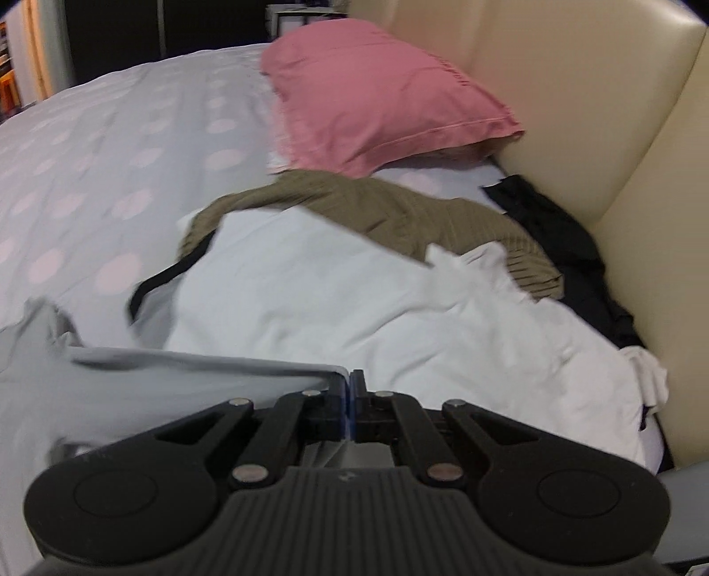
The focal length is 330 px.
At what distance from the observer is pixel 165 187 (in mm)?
481

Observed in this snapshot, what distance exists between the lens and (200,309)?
27.0 cm

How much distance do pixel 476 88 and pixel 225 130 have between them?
519 mm

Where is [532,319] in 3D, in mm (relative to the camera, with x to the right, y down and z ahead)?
(201, 23, 324)

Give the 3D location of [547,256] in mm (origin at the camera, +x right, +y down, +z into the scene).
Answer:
(312, -65, 454)

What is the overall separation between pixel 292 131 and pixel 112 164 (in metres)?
0.380

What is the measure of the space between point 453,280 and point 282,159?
0.379m

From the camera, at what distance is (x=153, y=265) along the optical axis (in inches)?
15.37

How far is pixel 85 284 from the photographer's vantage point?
35.6cm

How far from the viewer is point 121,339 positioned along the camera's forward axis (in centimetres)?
32.4

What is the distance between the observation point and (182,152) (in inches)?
21.35

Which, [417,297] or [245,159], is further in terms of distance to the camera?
[245,159]

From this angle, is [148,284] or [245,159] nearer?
[148,284]

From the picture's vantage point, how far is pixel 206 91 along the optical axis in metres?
0.722

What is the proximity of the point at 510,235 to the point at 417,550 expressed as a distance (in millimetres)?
487

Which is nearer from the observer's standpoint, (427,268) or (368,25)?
(427,268)

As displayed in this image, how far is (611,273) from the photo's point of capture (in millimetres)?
427

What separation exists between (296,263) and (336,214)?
104 mm

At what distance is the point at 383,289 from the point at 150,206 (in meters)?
0.404

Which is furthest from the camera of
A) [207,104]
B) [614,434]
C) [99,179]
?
[207,104]

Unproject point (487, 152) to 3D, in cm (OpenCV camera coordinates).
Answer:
(30.1, -31.6, 62.7)

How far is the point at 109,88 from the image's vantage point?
76.0cm

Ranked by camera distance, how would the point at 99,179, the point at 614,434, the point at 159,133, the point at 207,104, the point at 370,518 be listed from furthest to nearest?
the point at 207,104
the point at 159,133
the point at 99,179
the point at 614,434
the point at 370,518
